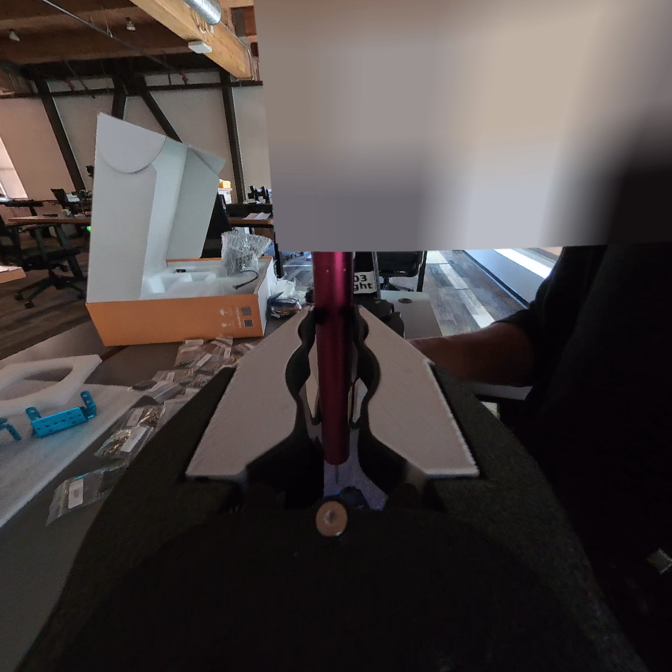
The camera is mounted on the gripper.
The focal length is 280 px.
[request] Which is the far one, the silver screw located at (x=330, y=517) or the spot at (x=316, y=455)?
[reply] I'd go with the spot at (x=316, y=455).
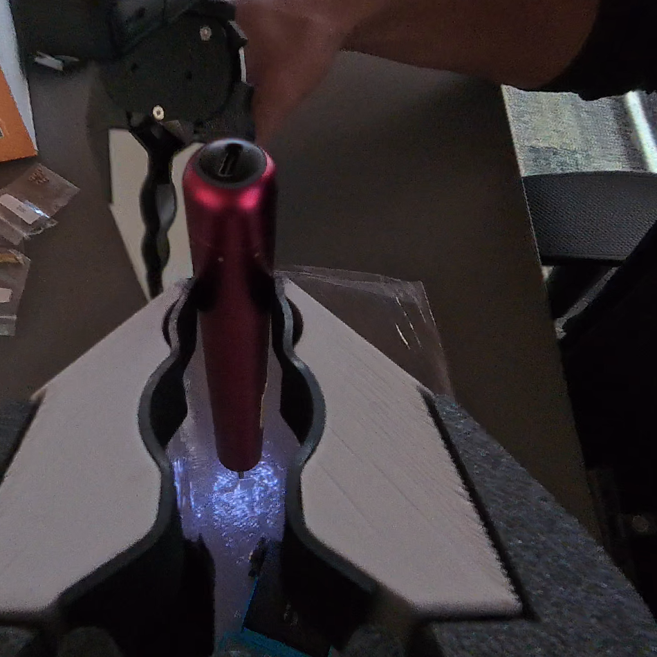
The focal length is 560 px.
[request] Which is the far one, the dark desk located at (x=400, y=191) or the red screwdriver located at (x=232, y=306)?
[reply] I'd go with the dark desk.
